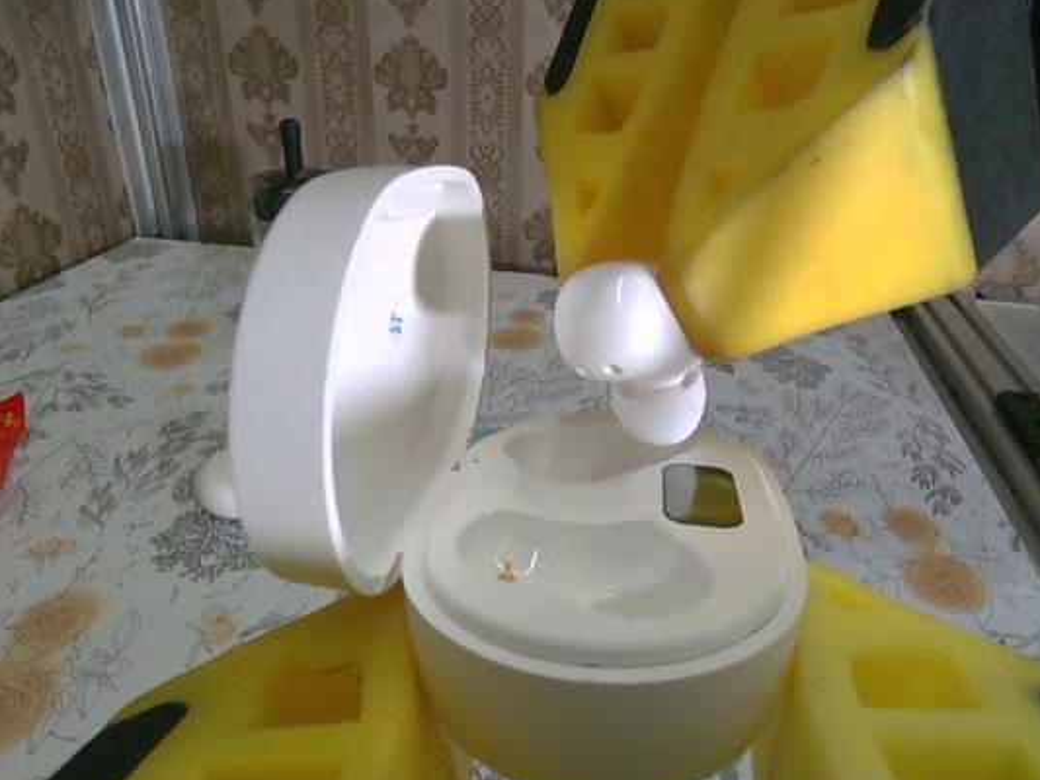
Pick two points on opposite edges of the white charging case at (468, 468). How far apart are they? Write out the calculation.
True size ≈ 5.7 cm
Opposite edges: (258, 261), (748, 745)
Size in pixels = √((748 - 258)² + (745 - 261)²) = 689 px
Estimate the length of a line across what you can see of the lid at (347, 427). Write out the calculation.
True size ≈ 3.6 cm
Opposite edges: (321, 584), (391, 168)
Size in pixels = √((391 - 321)² + (584 - 168)²) = 422 px
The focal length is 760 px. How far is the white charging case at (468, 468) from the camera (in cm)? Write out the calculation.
Depth = focal length × true size / size in pixels = 760 × 5.7 / 689 = 6.3 cm
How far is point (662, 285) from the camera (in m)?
0.085
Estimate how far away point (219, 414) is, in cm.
45.7
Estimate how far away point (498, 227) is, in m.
0.739
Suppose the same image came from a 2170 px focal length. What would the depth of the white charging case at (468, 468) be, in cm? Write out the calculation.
Depth = focal length × true size / size in pixels = 2170 × 5.7 / 689 = 18.0 cm
